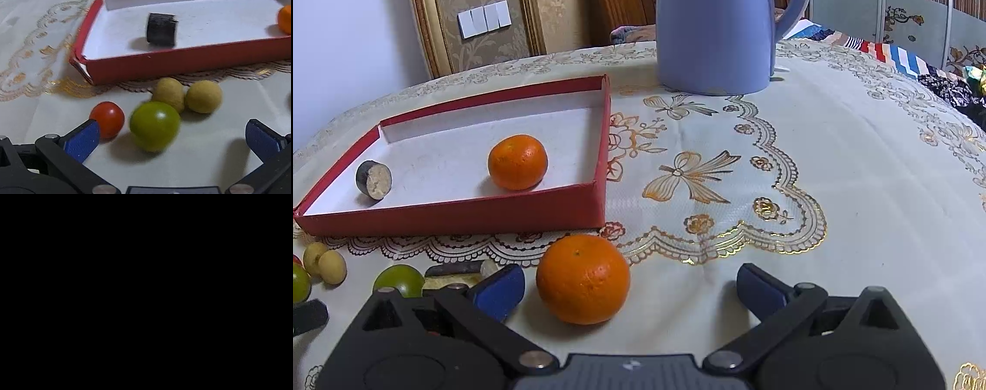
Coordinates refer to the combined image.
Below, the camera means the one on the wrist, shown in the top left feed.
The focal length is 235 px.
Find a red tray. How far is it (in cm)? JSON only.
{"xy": [207, 55], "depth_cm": 20.6}
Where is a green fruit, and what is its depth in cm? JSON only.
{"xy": [154, 125], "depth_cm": 14.5}
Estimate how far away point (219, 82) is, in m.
0.212
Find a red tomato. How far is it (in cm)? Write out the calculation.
Pixel: (107, 118)
Opposite edges: (99, 103), (117, 135)
Apparent span = √((117 − 99)² + (135 − 103)²) = 37 px
Actual span ≈ 2.6 cm
Distance = focal length × actual span / apparent span = 235 × 2.6 / 37 = 16.5 cm
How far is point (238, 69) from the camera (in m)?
0.225
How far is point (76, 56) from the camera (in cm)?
20.0
